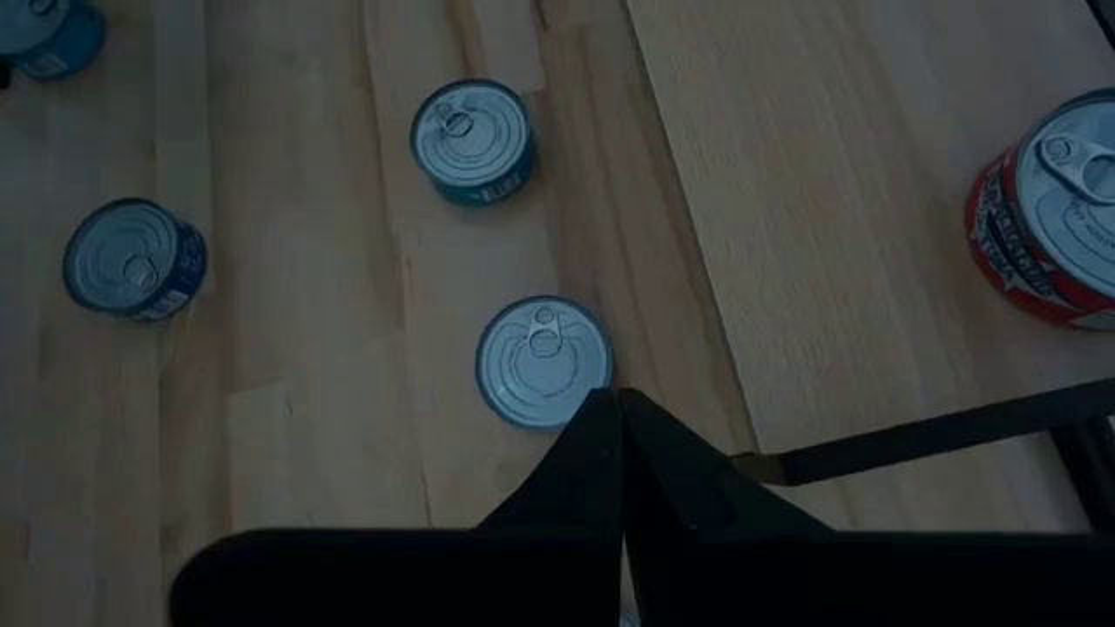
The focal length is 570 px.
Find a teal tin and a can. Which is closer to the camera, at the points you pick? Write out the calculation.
Teal tin: at (53, 28), depth: about 45.2 cm
Can: at (133, 267), depth: about 39.1 cm
Depths: 39.1 < 45.2
Closer to the camera: can
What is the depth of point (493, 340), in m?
0.359
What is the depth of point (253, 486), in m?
0.377
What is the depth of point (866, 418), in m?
0.217
